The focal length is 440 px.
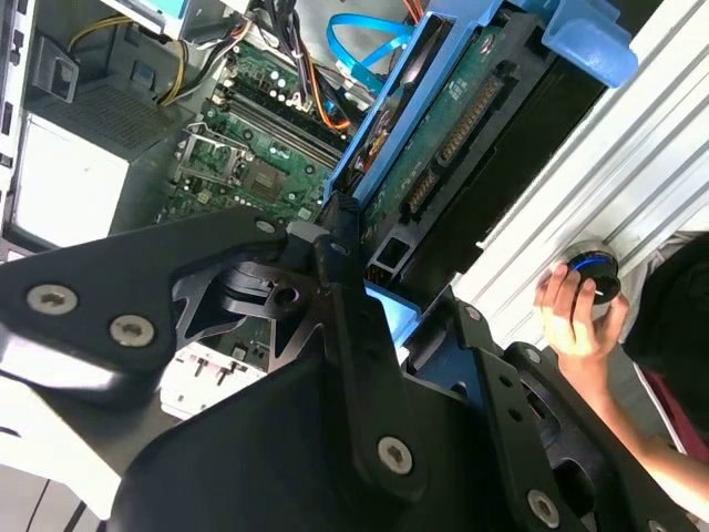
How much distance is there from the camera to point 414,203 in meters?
0.121

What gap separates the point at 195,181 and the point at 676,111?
520mm

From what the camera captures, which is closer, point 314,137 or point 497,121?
point 497,121

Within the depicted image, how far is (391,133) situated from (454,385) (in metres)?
0.087

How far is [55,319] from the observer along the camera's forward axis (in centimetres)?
6.2

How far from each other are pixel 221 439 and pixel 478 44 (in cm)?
11.2

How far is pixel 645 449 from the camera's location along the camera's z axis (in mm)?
671

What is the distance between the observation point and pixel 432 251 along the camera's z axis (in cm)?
12.5

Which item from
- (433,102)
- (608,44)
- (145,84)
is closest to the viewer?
(608,44)

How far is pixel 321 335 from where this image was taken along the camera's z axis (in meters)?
0.091

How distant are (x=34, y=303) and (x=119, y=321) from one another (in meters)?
0.011

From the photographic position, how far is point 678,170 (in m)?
0.482

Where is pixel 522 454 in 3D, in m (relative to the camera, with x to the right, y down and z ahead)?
(0.030, 0.033, 0.076)

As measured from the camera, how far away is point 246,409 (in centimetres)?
6.8

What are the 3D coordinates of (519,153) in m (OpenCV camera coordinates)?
(0.042, -0.028, 0.111)

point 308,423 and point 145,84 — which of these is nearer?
point 308,423

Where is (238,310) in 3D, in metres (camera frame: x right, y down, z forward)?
(-0.028, 0.012, 0.110)

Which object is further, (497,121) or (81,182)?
(81,182)

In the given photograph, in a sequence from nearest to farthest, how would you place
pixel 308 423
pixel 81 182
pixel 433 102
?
pixel 308 423, pixel 433 102, pixel 81 182

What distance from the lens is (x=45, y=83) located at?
1.037 feet

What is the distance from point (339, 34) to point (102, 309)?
1.383 ft

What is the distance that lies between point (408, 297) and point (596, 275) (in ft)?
1.488

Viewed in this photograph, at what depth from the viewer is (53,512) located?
3.994ft
